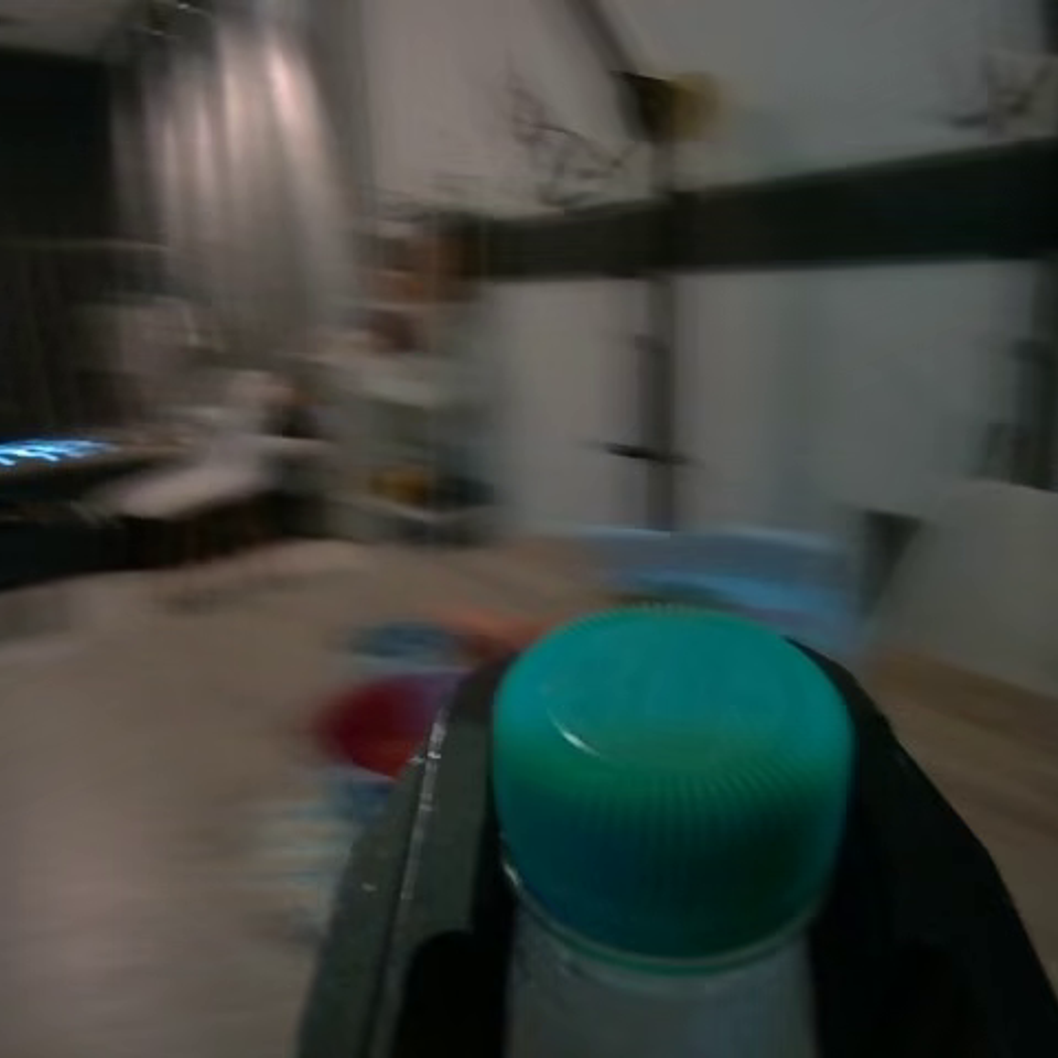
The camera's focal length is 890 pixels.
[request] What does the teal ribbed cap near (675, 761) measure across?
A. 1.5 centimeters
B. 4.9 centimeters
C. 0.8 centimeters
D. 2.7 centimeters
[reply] D.
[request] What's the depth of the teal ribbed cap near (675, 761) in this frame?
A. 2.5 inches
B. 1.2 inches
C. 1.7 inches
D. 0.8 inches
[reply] A.
